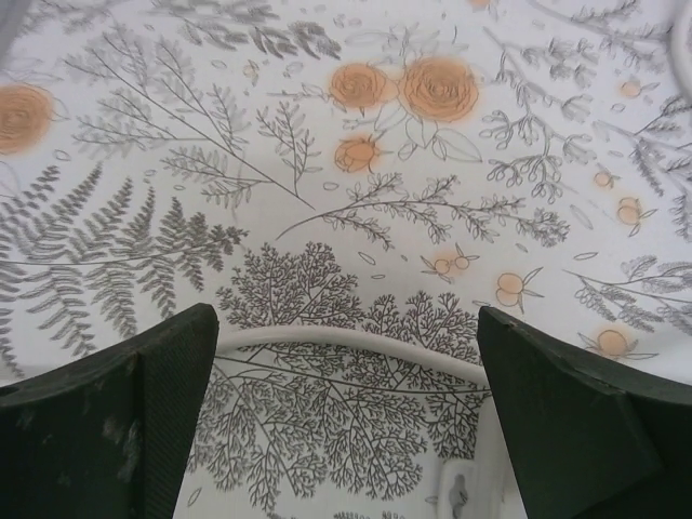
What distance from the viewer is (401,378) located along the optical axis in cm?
17.5

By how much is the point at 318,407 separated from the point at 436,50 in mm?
187

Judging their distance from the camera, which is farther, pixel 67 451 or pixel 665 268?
pixel 665 268

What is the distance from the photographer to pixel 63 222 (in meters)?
0.198

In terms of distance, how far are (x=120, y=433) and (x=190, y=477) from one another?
0.094 m

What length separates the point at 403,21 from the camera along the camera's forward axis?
22.7 centimetres

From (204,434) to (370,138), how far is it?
0.152 m

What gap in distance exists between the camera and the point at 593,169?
0.657ft

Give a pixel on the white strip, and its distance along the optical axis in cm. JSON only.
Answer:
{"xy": [476, 492], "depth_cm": 16.3}

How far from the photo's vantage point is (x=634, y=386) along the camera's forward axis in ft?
0.250

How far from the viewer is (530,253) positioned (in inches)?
7.44

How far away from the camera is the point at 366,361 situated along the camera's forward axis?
177mm

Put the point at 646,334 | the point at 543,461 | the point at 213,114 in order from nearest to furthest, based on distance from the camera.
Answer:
the point at 543,461
the point at 646,334
the point at 213,114

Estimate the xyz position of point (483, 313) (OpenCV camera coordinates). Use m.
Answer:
(0.048, 0.018, 0.143)

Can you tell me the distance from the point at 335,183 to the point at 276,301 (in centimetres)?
6.2

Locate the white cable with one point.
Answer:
(357, 344)

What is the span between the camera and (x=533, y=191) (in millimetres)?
198

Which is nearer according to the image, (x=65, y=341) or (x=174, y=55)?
(x=65, y=341)

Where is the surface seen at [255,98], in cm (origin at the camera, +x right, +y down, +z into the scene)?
(-4.4, -8.2, 21.5)
